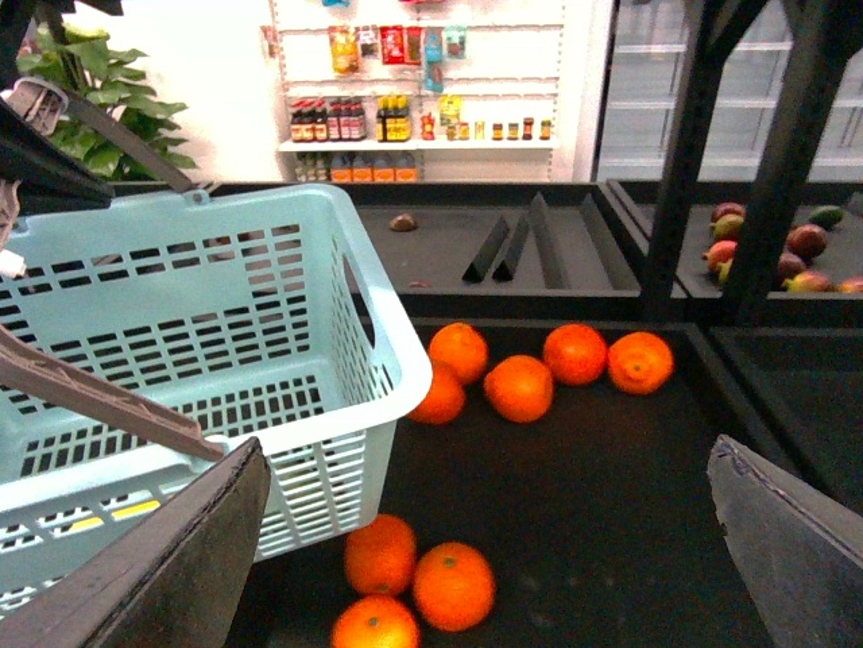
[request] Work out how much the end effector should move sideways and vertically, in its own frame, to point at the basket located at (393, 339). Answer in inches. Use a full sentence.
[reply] To center the basket located at (393, 339) on the tool axis, the gripper moves 1.3 in to the left and 4.3 in down.
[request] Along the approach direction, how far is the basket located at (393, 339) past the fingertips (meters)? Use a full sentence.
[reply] The approach depth from the fingertips to the basket located at (393, 339) is about 0.222 m.
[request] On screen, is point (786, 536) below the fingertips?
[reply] Yes.
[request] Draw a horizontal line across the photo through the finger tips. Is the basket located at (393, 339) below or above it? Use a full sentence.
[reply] In the photo, the basket located at (393, 339) is above the finger tips.
